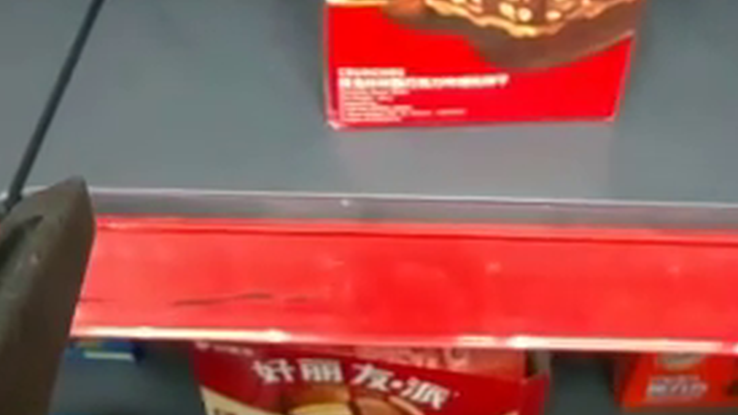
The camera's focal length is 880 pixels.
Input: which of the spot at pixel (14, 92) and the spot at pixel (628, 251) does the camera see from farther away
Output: the spot at pixel (14, 92)
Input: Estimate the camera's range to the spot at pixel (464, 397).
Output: 630 mm
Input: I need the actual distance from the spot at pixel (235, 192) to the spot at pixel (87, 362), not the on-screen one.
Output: 493 mm
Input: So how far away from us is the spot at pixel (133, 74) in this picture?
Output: 339 mm
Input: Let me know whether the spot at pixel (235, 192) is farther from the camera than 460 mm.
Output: nope
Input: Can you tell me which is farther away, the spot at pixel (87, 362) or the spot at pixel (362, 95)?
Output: the spot at pixel (87, 362)
